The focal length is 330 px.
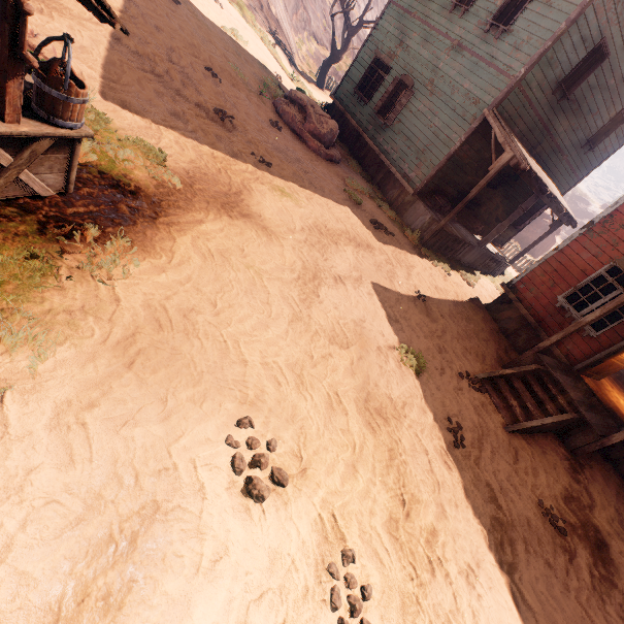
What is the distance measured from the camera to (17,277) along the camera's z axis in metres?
2.89

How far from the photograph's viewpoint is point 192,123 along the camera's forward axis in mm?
7305

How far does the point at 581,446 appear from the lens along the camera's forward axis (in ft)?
22.0

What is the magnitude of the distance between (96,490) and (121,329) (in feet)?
4.59

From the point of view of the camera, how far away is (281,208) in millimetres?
6963

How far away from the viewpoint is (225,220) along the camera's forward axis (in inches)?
211

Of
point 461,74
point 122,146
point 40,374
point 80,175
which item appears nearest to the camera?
point 40,374

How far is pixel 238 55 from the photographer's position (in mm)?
12254

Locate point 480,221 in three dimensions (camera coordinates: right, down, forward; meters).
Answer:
(7.47, -4.02, 14.73)

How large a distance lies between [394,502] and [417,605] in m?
0.87

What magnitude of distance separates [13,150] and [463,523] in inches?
247

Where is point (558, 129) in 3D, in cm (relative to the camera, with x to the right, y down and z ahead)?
(883, -653, 1194)

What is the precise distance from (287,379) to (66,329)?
7.11ft

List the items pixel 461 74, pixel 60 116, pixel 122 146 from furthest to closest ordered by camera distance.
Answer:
pixel 461 74 → pixel 122 146 → pixel 60 116

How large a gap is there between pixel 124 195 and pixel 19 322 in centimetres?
246

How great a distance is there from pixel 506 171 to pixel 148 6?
41.8ft

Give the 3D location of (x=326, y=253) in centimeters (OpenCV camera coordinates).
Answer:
(29, -118, 670)

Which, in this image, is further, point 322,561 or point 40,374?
point 322,561

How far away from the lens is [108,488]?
2.25 m

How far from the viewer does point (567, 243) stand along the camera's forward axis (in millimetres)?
9521

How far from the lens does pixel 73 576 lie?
190cm

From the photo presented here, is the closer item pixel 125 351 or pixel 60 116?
pixel 125 351
